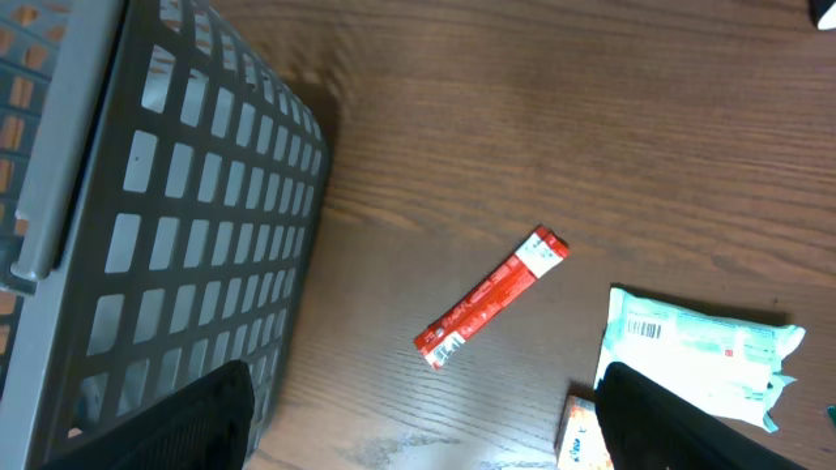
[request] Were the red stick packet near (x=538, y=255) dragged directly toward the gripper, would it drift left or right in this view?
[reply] left
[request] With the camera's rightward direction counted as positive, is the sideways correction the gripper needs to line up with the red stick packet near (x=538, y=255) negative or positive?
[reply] positive
